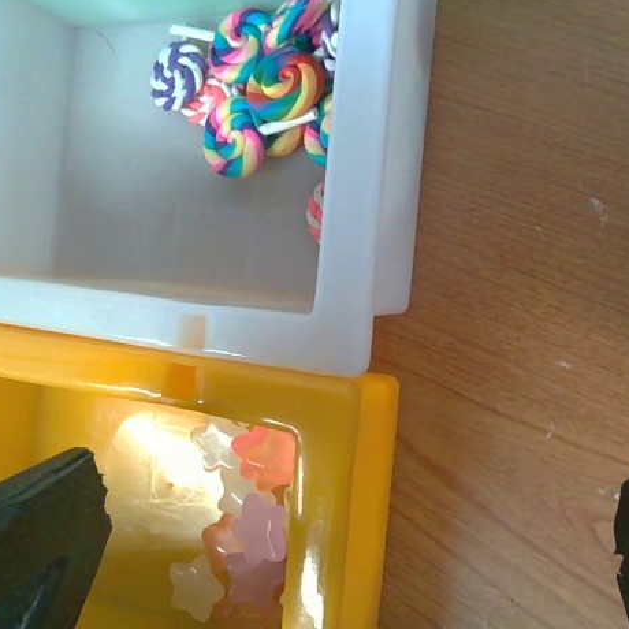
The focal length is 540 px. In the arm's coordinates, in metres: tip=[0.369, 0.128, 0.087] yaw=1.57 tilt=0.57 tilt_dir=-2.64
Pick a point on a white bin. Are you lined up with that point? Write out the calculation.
White bin: at (82, 218)
Where the gripper would land: (366, 488)
Error right in the image ≈ -0.140 m
Error up in the image ≈ 0.071 m
Image right, in the arm's axes = (cos(yaw), sin(yaw)) = (cos(1.57), sin(1.57)) = (0.001, 1.000)
Image up, in the arm's axes = (-sin(yaw), cos(yaw)) = (-1.000, 0.001)
Move = error right * image right + error up * image up = -0.140 * (0.001, 1.000) + 0.071 * (-1.000, 0.001) = (-0.071, -0.140) m
New position = tip + move = (0.369, 0.128) + (-0.071, -0.140) = (0.298, -0.012) m
Length of the move = sqrt((-0.071)^2 + (-0.140)^2) = 0.157 m
Lined up (within 0.02 m)? 0.157 >= 0.02, so no
